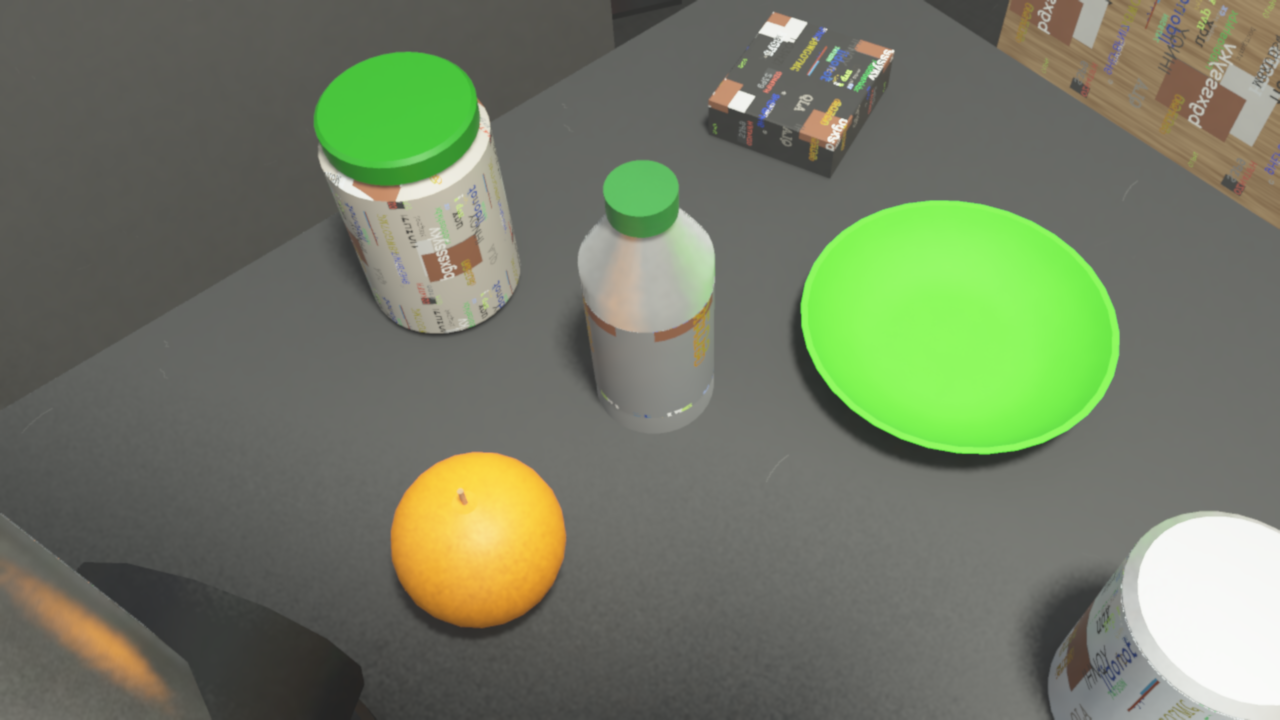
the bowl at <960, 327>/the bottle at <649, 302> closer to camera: bottle
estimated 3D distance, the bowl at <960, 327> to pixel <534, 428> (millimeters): 221
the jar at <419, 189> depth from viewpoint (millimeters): 501
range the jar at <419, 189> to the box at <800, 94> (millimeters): 244
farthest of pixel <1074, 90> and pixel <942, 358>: pixel <1074, 90>
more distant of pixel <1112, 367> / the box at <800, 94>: box at <800, 94>
